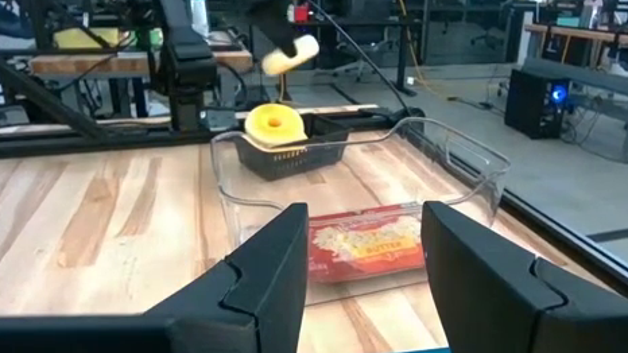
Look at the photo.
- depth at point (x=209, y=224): 497 millimeters
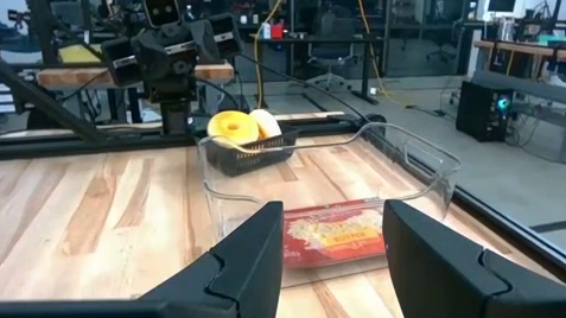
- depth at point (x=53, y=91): 1625 millimeters
